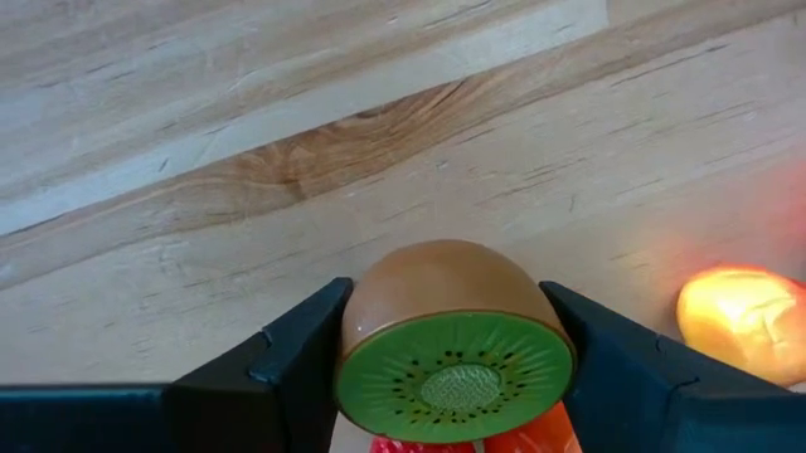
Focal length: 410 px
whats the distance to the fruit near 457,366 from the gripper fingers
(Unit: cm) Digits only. 3.3
